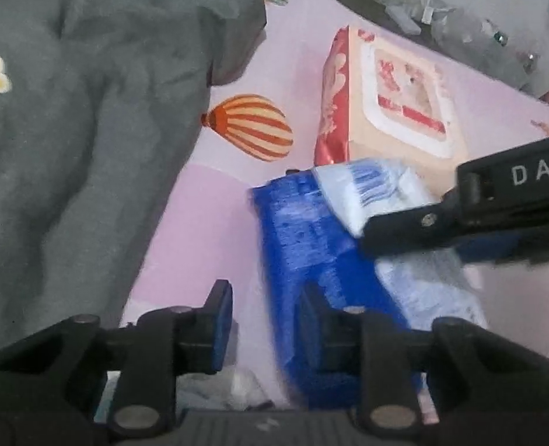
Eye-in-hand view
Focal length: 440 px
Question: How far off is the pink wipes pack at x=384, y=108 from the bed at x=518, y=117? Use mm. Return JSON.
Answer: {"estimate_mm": 288}

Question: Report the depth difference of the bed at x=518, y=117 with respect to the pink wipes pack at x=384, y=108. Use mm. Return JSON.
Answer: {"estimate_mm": 176}

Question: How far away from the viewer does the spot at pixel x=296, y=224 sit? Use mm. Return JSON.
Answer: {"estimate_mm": 207}

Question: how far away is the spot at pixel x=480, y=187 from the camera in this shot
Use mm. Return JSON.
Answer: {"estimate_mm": 126}

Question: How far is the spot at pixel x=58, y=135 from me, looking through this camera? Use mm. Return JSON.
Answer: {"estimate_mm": 184}

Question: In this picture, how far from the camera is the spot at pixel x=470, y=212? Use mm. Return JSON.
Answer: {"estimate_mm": 129}

